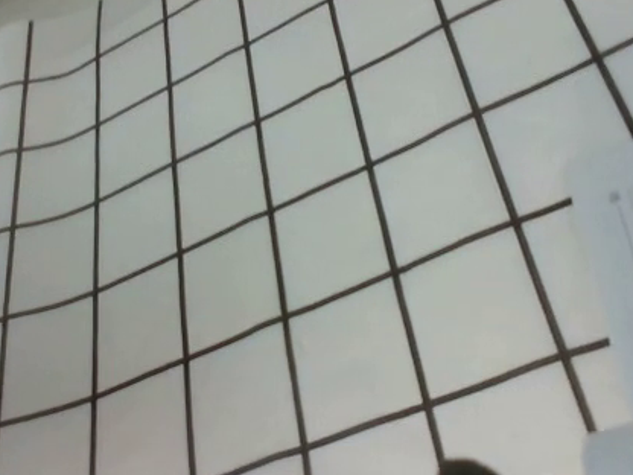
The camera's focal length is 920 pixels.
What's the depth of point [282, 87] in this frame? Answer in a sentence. I'd estimate 379 mm.
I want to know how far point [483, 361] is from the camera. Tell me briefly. 270 mm, roughly.
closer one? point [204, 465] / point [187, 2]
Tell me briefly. Going with point [204, 465].
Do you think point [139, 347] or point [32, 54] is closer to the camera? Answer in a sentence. Point [139, 347] is closer.
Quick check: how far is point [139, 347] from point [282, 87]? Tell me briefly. Around 122 mm, point to point.
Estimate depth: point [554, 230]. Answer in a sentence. I'd estimate 284 mm.
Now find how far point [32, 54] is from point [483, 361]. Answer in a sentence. They're about 315 mm apart.
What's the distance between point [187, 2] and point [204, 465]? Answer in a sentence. That's roughly 240 mm.
